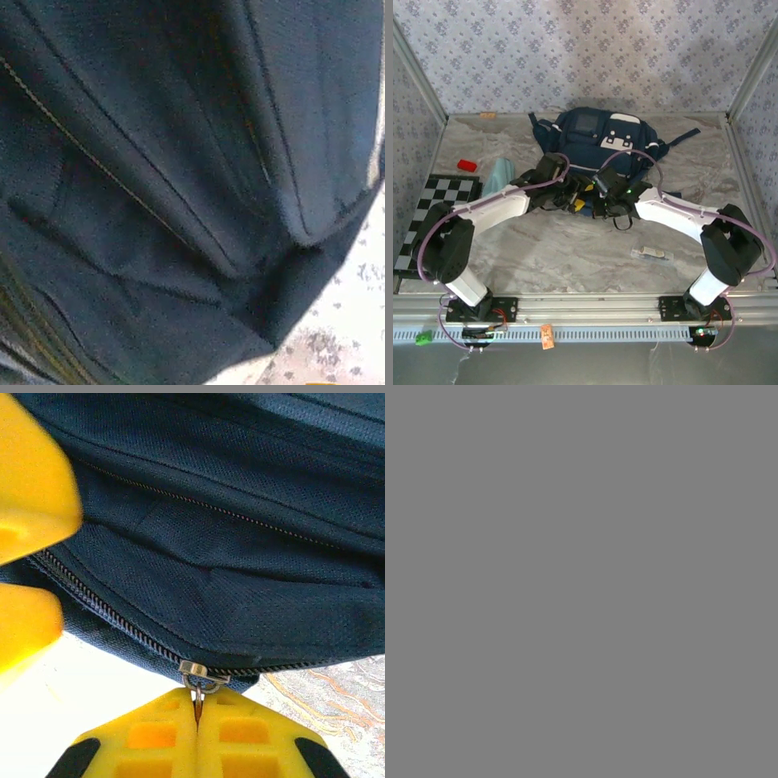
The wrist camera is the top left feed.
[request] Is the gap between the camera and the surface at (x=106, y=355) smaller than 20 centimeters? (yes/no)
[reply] yes
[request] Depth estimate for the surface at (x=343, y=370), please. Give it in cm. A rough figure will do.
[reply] approx. 63 centimeters
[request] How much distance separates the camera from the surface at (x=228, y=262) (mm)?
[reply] approx. 161 millimeters
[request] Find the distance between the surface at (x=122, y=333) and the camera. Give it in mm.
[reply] approx. 117 millimeters
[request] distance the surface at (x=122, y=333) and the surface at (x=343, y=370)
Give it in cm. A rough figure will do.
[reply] approx. 59 centimeters
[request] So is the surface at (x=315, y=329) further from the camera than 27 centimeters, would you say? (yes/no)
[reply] yes
